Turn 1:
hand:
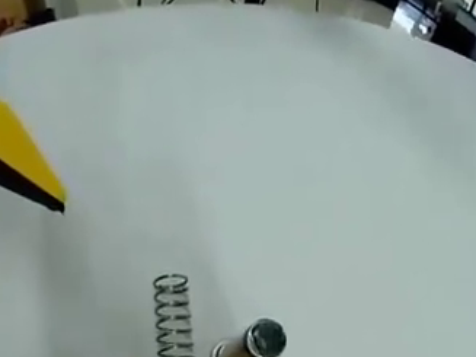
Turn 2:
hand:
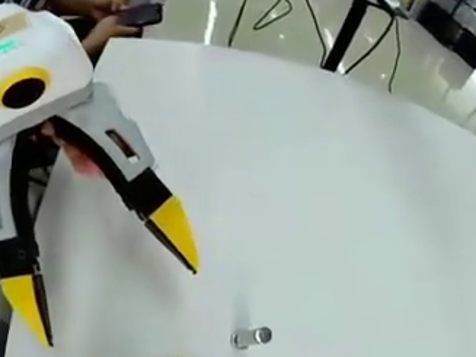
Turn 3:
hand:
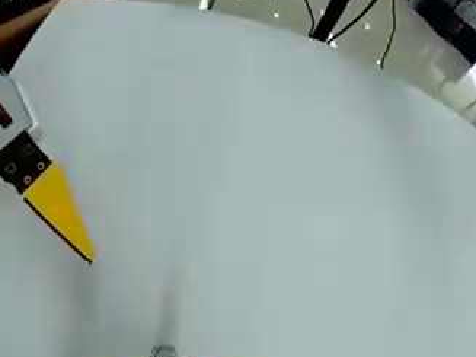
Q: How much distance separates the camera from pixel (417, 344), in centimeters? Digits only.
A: 23.2
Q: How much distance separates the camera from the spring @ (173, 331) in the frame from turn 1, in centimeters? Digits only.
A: 11.8
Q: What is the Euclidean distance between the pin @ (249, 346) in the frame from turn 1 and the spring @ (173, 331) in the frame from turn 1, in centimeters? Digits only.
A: 6.2
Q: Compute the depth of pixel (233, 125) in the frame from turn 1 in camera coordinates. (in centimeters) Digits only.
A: 20.9
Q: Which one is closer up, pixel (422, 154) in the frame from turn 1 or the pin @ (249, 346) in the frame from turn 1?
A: pin @ (249, 346) in the frame from turn 1
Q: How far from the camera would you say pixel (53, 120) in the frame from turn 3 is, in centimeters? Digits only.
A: 22.7
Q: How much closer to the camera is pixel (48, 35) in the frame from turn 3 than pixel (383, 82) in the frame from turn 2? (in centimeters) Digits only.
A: 174.1
